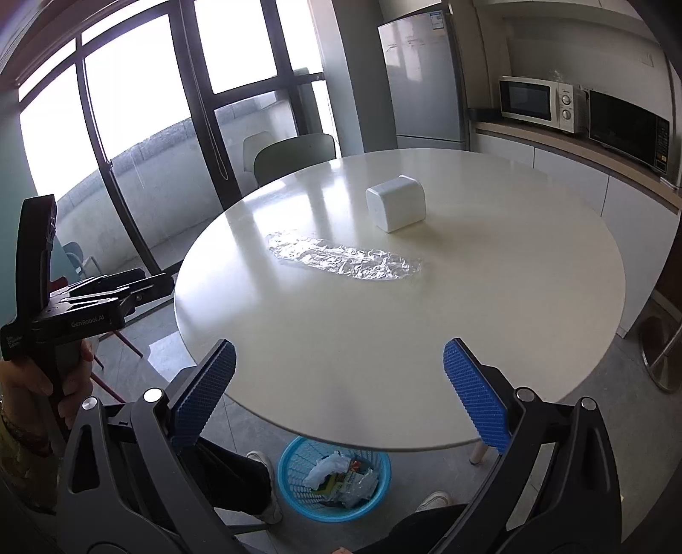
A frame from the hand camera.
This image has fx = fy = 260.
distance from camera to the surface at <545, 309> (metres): 0.185
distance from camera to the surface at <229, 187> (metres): 1.774
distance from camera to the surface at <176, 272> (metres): 1.883
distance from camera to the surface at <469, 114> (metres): 1.051
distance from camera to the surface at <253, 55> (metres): 1.362
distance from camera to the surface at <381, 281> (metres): 0.264
